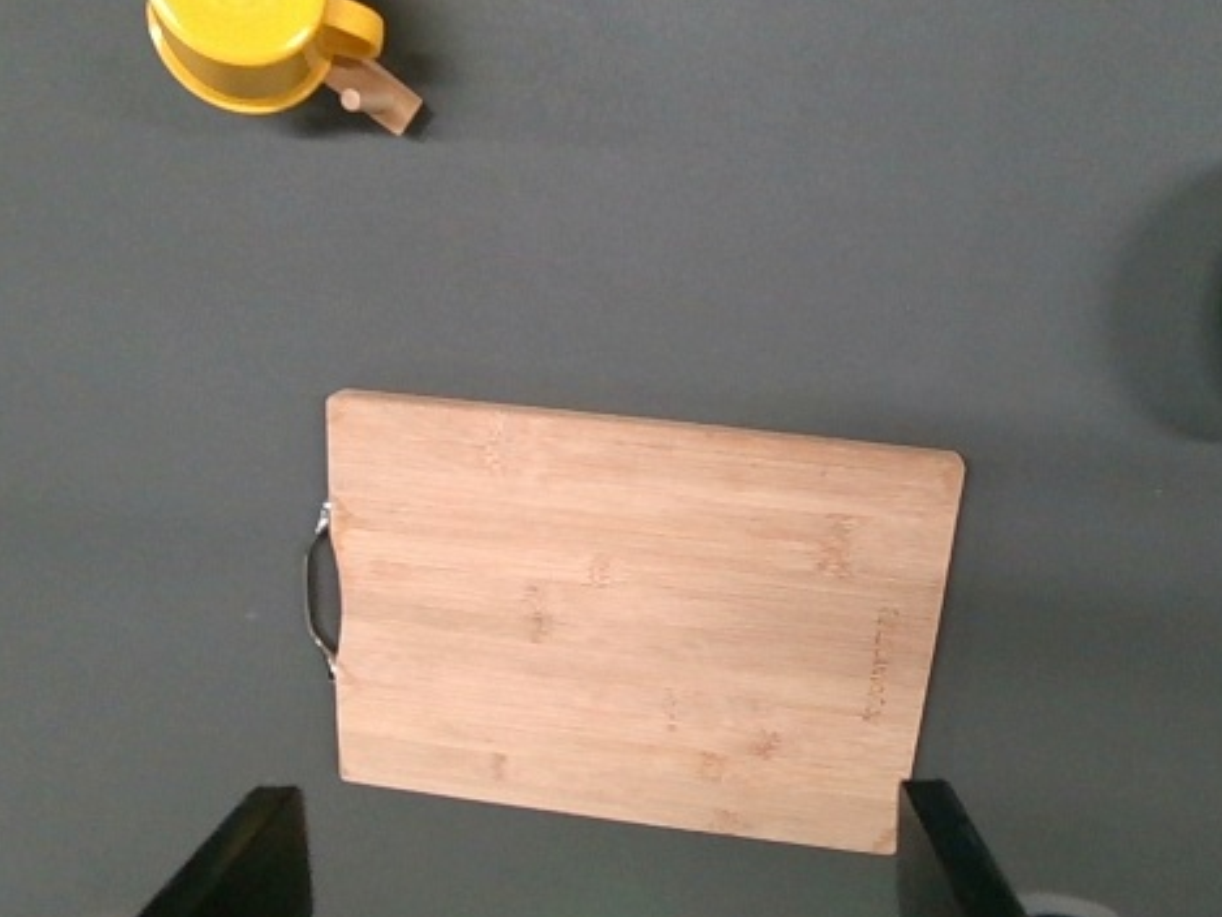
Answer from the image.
**In the real world, how wide is the cutting board near (x=618, y=618)? In cm, please. Format: JSON**
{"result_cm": 32.4}

**Work out how far the cutting board near (x=618, y=618) is from the camera's viewpoint. In cm, please. Format: JSON**
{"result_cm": 54.9}

